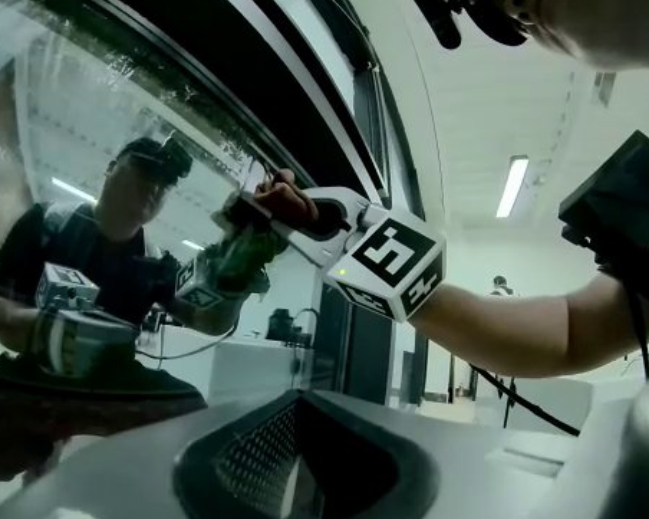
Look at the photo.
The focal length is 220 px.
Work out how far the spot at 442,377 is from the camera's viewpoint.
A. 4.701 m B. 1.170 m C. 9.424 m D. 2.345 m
D. 2.345 m
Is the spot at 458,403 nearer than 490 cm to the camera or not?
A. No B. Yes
B. Yes
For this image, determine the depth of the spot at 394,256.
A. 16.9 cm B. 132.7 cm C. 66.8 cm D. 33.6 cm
A. 16.9 cm
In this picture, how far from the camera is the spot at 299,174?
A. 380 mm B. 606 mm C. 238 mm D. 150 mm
A. 380 mm
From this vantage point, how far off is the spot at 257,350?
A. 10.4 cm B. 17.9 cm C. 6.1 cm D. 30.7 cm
D. 30.7 cm
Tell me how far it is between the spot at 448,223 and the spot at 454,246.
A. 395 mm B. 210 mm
A. 395 mm
